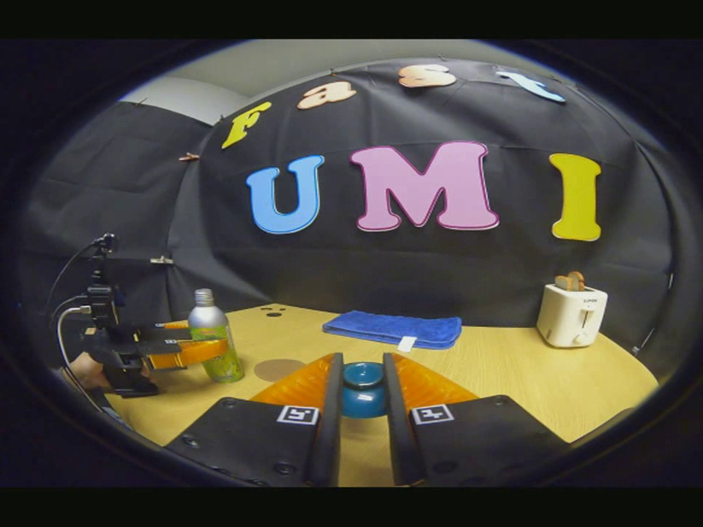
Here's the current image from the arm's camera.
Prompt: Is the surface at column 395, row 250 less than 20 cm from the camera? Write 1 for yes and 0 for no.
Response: 0

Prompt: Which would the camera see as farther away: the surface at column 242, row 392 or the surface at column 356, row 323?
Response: The surface at column 356, row 323

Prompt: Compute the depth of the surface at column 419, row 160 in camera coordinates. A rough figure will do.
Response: ~48 cm

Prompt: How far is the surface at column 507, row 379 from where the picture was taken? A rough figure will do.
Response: ~24 cm

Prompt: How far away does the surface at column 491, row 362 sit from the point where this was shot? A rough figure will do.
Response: ~32 cm

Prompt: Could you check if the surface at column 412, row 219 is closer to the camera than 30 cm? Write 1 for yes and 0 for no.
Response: 0

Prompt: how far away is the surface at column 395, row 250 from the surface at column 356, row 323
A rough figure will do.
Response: ~26 cm

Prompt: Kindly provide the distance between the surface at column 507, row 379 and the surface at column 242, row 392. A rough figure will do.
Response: ~45 cm

